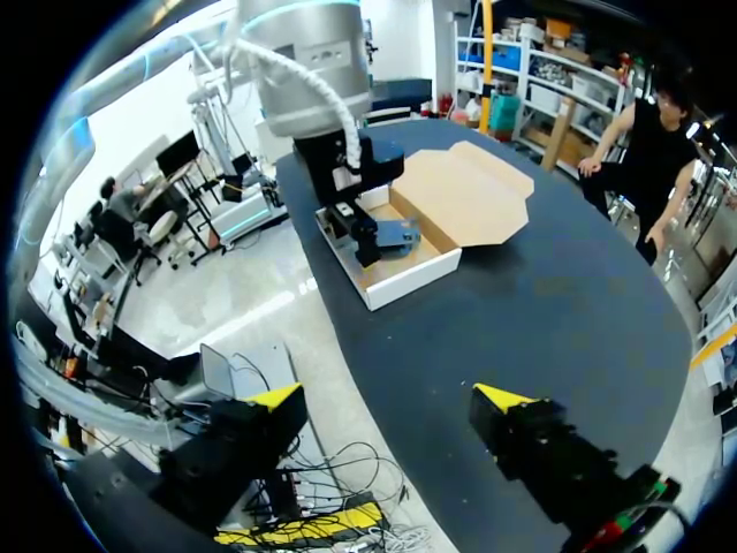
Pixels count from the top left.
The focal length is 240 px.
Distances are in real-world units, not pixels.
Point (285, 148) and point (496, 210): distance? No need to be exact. about 2.97 metres
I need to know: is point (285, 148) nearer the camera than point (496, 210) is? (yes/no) no
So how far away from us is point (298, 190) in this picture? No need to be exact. about 0.51 metres
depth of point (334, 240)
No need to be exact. about 0.39 metres
